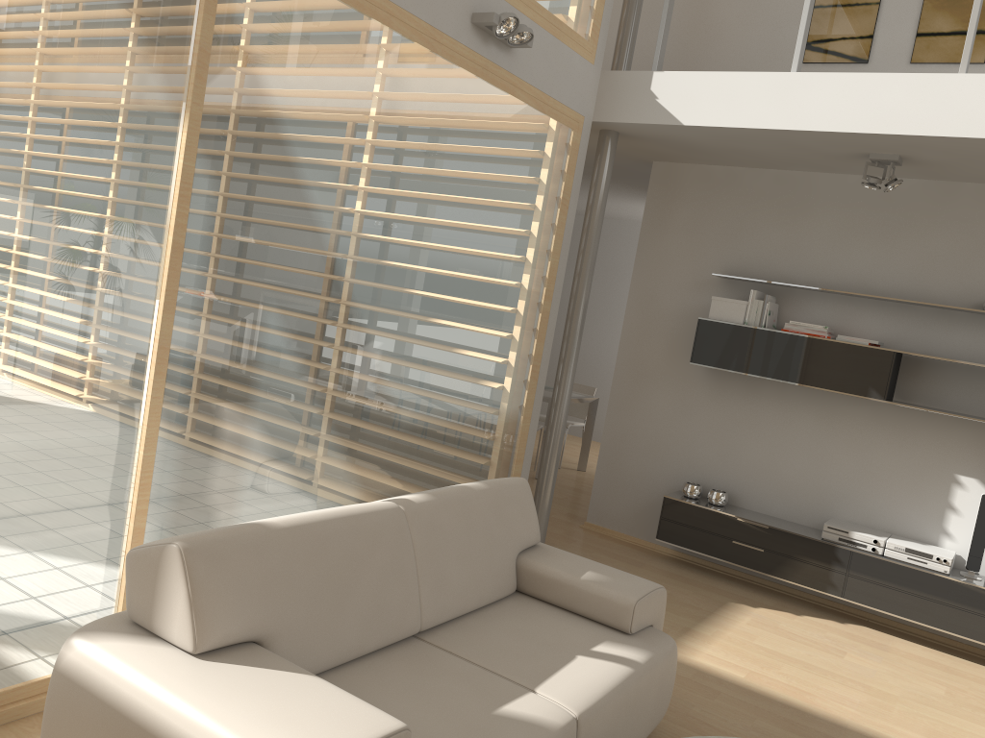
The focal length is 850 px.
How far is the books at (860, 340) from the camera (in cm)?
516.9
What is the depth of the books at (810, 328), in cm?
531.7
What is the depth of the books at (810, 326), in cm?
532.4
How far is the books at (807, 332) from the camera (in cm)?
532.2
